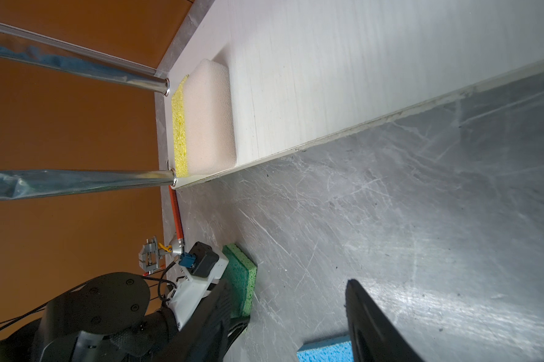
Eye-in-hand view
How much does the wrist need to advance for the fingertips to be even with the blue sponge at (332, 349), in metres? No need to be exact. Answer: Roughly 0.05 metres.
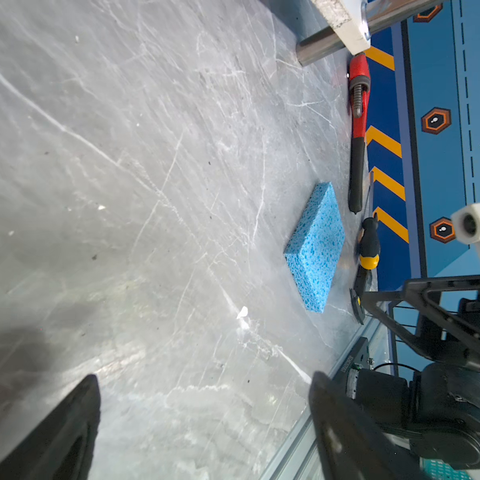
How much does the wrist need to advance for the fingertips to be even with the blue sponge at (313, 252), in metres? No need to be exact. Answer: Roughly 0.17 metres.
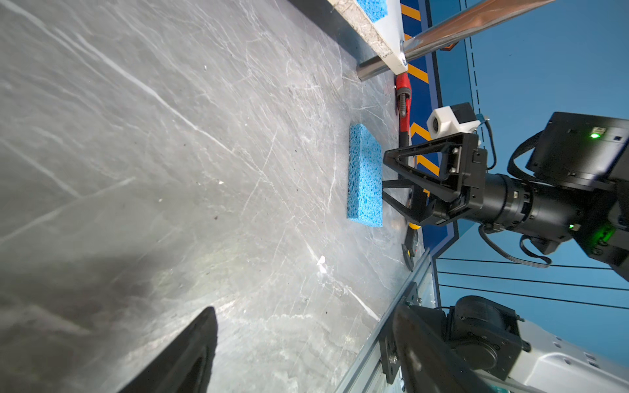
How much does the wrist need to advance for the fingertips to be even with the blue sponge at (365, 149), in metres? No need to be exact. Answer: Roughly 0.23 metres.
